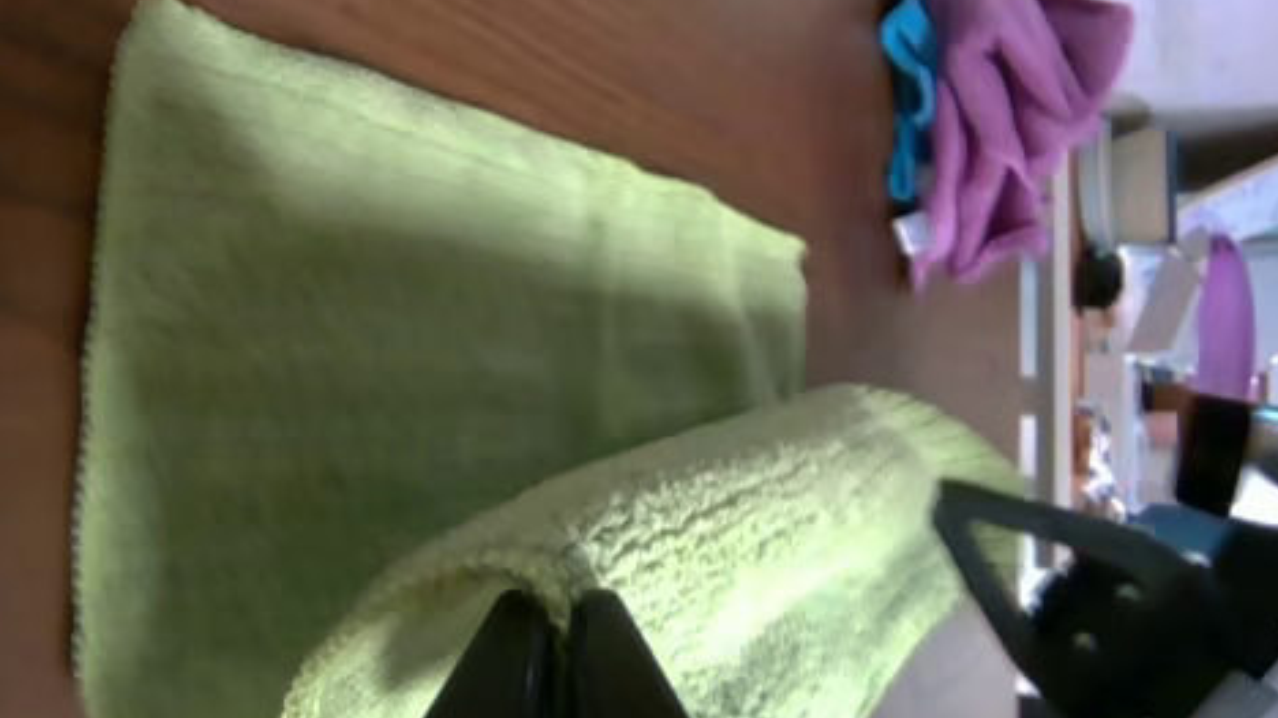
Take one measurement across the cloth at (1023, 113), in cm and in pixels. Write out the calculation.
True size ~ 9.7 cm
Opposite edges: (934, 109), (1098, 118)
Size in pixels = sqrt((1098 - 934)**2 + (118 - 109)**2) = 164 px
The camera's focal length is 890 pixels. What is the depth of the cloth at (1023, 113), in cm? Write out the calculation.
Distance = focal length * true size / size in pixels = 890 * 9.7 / 164 = 52.6 cm
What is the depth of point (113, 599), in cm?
15.0
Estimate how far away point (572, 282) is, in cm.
25.9
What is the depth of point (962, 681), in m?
0.677
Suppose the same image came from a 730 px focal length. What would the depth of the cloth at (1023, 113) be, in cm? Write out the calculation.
Distance = focal length * true size / size in pixels = 730 * 9.7 / 164 = 43.2 cm
